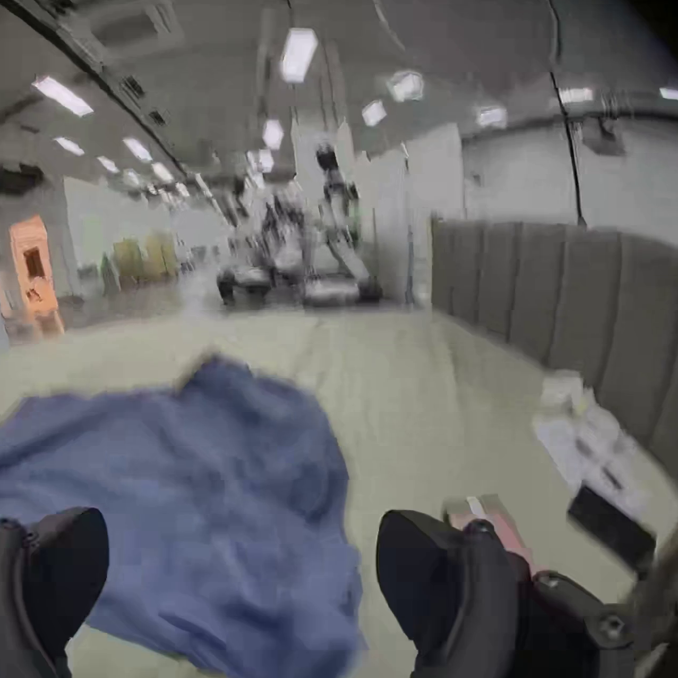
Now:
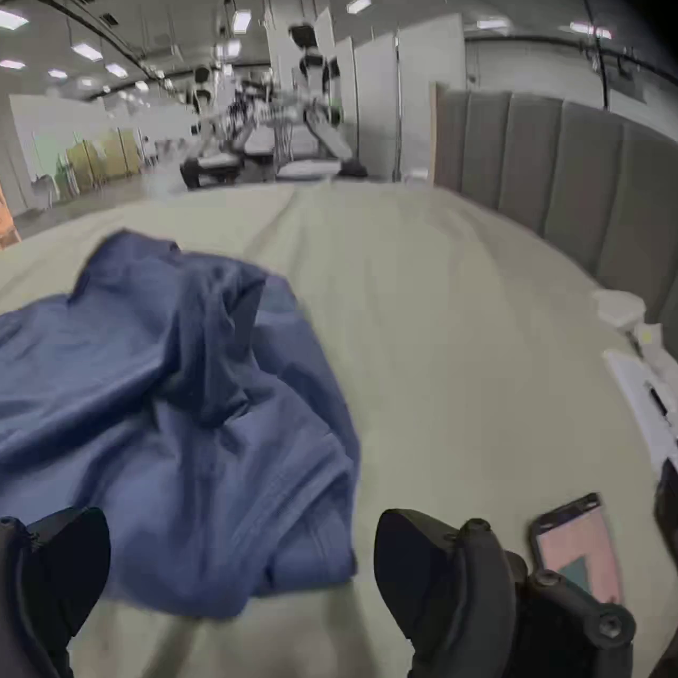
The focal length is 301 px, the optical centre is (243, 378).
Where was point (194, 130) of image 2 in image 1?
[231, 244]
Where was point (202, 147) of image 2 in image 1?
[237, 261]
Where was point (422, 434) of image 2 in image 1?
[386, 466]
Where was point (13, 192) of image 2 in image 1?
[60, 275]
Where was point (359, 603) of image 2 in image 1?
[354, 529]
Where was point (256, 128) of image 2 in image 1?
[286, 246]
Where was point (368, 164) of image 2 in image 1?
[383, 284]
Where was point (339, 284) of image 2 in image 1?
[347, 396]
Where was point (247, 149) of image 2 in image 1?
[277, 265]
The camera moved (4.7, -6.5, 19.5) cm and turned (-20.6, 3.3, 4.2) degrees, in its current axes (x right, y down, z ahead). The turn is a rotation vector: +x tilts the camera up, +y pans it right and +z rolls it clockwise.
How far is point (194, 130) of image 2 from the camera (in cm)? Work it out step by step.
Same point in image 1: (231, 244)
Lens distortion: too large to triangulate
Estimated depth: about 271.3 cm
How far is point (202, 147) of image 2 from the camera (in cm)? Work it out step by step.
Same point in image 1: (237, 261)
Lens distortion: too large to triangulate
Estimated depth: about 281.5 cm
